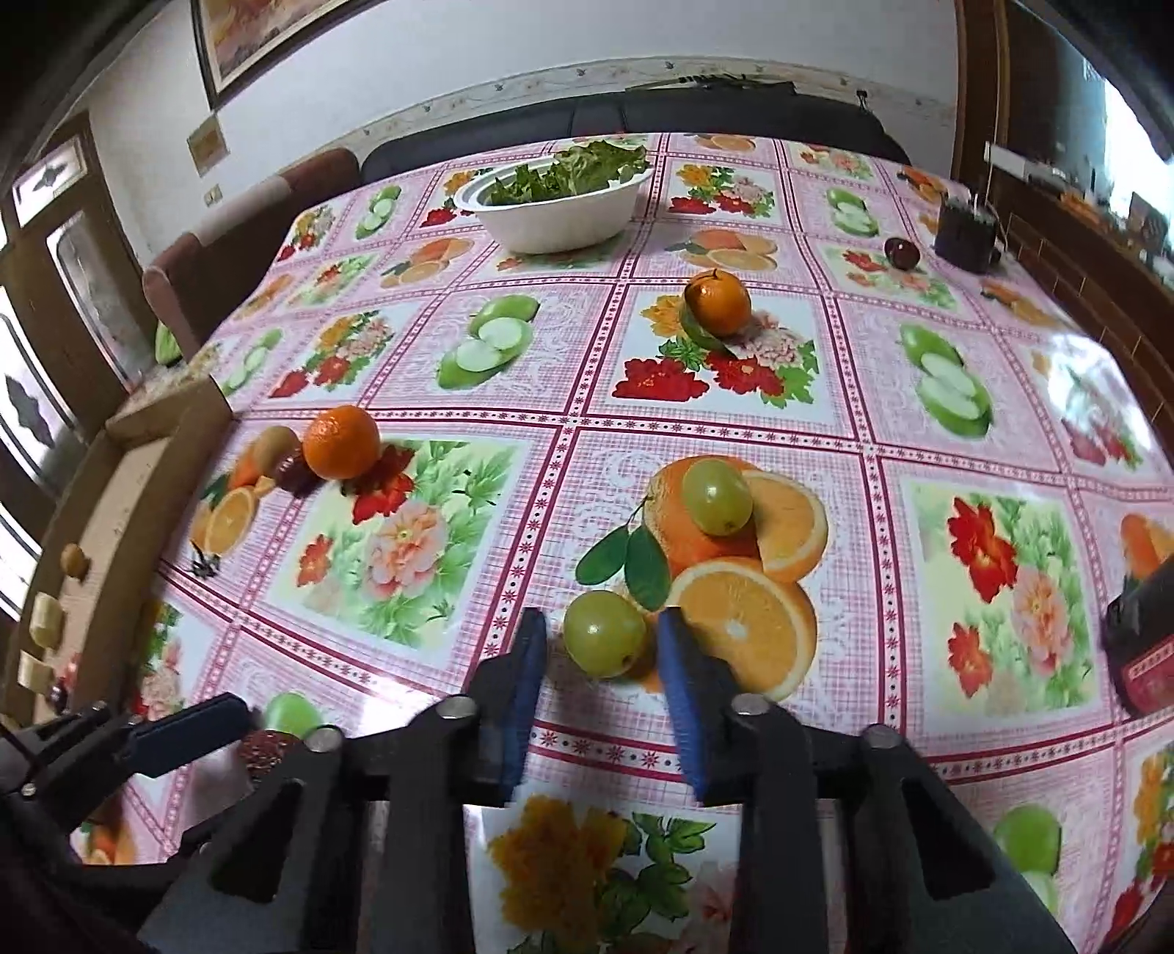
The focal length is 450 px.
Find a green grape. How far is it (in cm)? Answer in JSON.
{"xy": [715, 494], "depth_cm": 13.5}
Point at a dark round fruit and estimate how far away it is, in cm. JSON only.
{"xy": [902, 253], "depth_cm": 23.7}
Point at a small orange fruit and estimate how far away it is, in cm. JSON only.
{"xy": [715, 296], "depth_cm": 18.8}
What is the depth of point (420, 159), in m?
1.10
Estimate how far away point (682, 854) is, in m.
0.09
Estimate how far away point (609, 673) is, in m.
0.12
